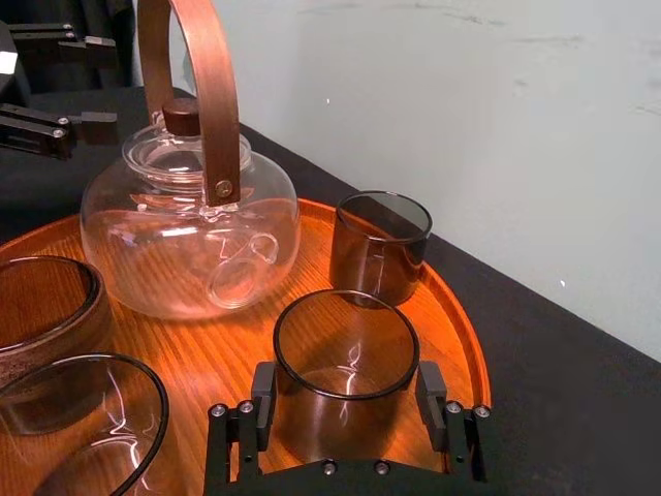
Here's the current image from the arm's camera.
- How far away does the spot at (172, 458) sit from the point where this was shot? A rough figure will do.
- 15cm
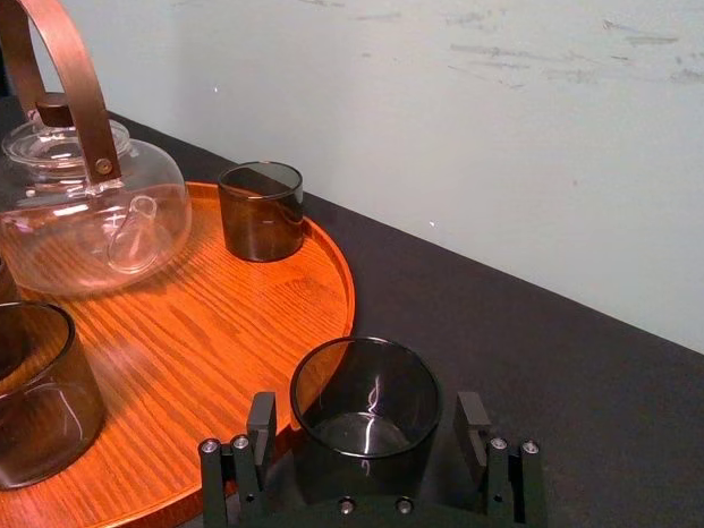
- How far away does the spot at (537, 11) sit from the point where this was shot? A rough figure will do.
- 29cm
